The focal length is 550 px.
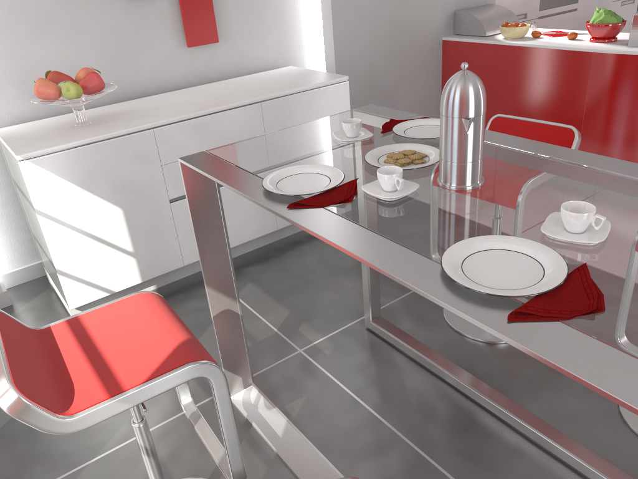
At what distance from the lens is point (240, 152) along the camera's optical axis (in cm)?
172

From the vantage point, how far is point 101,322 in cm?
141

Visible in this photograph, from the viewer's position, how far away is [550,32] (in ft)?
12.8

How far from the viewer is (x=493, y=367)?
87.5 inches

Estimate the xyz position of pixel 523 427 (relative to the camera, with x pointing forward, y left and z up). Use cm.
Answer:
(189, -70, -64)

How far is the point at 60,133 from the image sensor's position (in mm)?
2601

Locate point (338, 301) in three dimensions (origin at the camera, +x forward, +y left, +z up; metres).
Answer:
(2.73, -0.09, -0.31)

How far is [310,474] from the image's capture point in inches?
71.1

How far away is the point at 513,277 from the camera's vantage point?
965 millimetres

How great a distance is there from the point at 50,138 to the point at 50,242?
476 millimetres

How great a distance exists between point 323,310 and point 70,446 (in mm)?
1202

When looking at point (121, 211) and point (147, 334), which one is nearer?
point (147, 334)

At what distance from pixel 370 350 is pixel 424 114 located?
2553 millimetres

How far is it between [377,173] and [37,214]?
1791 millimetres

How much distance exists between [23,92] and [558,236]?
2789 millimetres

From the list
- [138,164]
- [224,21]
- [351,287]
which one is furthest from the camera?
[224,21]

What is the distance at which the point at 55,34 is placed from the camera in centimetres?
286

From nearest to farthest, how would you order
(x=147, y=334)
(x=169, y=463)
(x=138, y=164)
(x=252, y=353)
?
1. (x=147, y=334)
2. (x=169, y=463)
3. (x=252, y=353)
4. (x=138, y=164)

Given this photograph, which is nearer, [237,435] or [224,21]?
[237,435]

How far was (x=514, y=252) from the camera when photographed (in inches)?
41.0

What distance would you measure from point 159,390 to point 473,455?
3.77ft

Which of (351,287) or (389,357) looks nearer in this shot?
(389,357)

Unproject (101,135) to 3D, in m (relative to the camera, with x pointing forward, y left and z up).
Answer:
(2.51, 0.99, 0.47)
